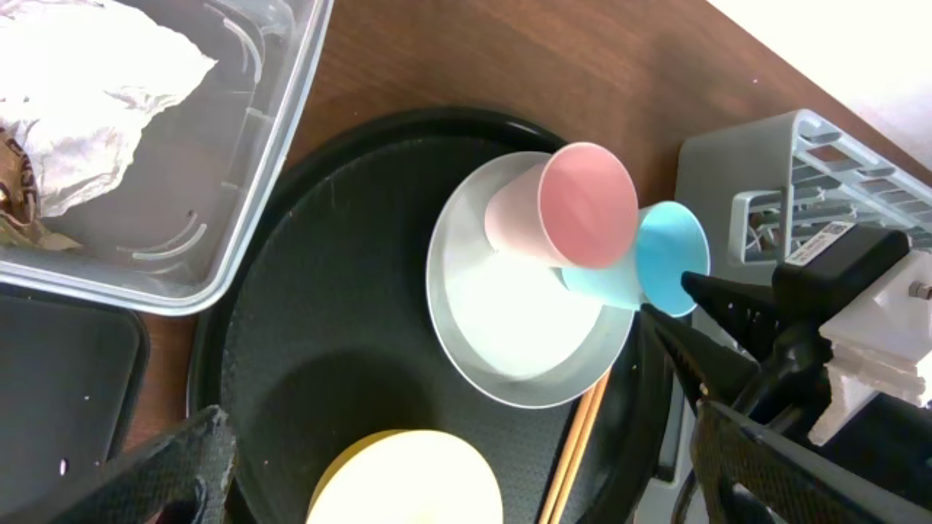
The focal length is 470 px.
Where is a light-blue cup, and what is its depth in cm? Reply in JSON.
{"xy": [667, 252], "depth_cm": 33.2}
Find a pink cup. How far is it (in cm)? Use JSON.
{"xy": [561, 216], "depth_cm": 28.4}
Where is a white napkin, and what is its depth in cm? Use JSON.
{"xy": [102, 67], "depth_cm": 22.3}
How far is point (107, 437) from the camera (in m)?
0.239
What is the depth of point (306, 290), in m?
0.291
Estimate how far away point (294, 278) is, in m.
0.288
